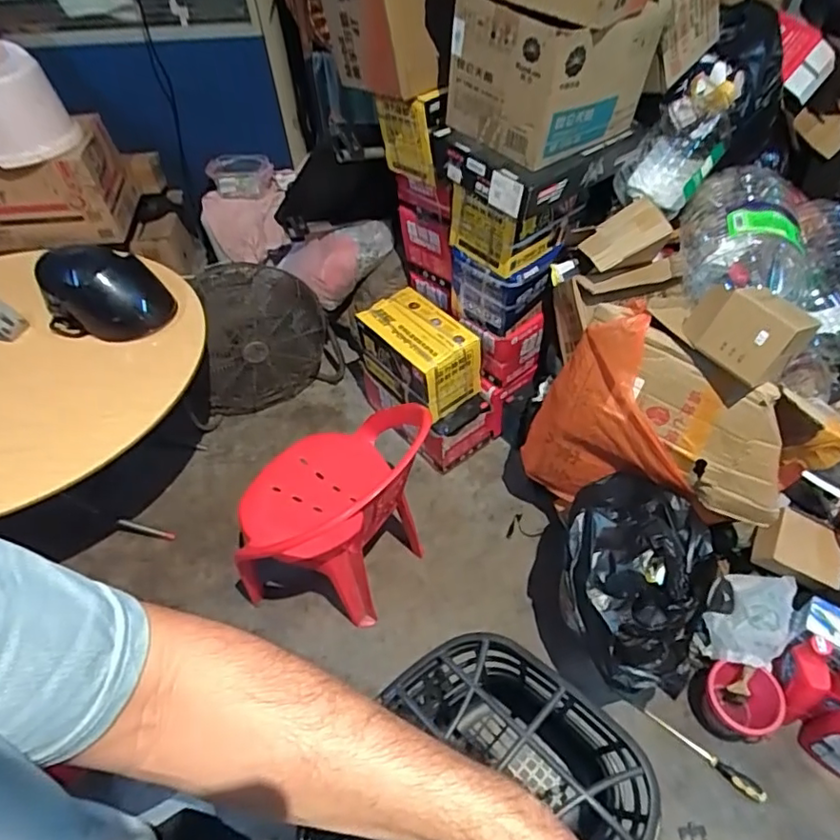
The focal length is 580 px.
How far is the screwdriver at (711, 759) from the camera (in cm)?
123.3
